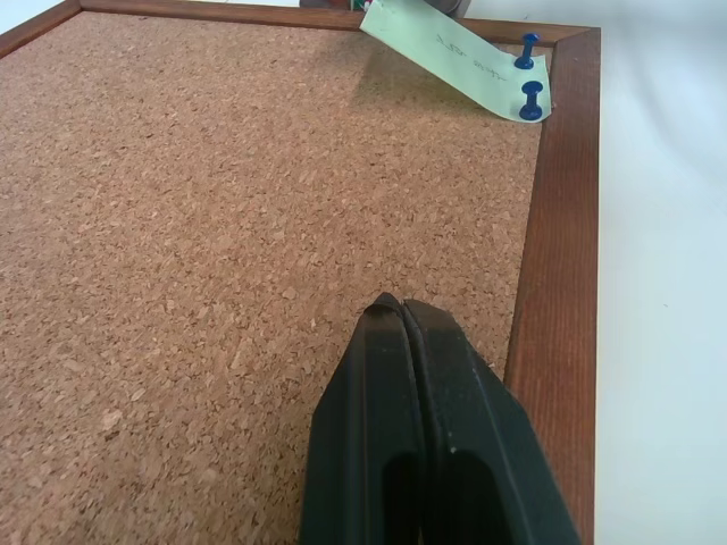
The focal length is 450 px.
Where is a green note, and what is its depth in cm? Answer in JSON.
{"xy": [407, 25], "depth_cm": 15.6}
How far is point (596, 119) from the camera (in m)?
0.155
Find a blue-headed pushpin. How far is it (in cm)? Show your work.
Position in the image: (531, 112)
Opposite edges: (531, 82), (531, 120)
Apparent span = 120 - 82 = 38 px
True span ≈ 1.3 cm
Depth = focal length · true span / apparent span = 450 · 1.3 / 38 = 15.4 cm
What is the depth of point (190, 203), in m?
0.140
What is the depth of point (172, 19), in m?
0.239
